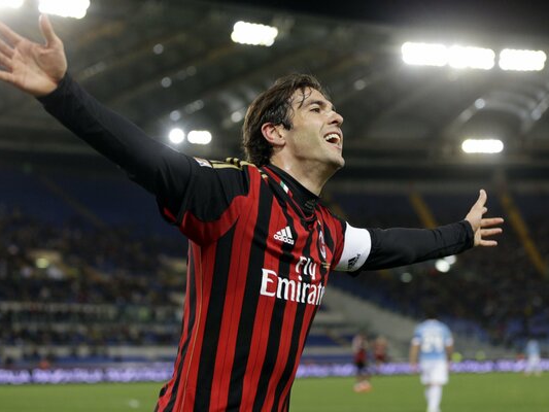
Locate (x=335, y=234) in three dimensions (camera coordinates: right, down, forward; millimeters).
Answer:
(279, 130, 3917)

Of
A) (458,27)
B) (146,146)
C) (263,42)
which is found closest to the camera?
(146,146)

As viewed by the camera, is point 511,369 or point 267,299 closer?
point 267,299

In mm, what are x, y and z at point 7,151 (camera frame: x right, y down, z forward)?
(-12371, -2508, 39603)

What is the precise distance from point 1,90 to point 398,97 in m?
15.4

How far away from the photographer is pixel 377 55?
94.3ft

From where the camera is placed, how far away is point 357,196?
4729 cm

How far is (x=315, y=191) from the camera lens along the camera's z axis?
11.8 feet

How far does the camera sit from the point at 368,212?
4601 centimetres

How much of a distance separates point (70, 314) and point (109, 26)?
11.8m

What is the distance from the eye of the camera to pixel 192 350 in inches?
127

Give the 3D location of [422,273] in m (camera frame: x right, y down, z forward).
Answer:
(7.64, 3.48, 44.05)

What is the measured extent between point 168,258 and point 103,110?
127 feet

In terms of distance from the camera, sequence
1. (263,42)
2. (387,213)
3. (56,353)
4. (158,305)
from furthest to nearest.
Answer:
(387,213)
(158,305)
(56,353)
(263,42)

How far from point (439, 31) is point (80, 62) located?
15291mm

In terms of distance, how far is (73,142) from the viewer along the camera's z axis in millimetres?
38515

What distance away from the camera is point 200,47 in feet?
95.9

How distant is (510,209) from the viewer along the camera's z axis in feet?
148

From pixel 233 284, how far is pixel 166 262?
124 ft

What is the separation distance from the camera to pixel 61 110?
2673 mm

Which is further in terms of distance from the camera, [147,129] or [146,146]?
[147,129]

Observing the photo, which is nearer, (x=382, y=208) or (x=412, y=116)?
(x=412, y=116)

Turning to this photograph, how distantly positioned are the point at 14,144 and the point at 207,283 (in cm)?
3727
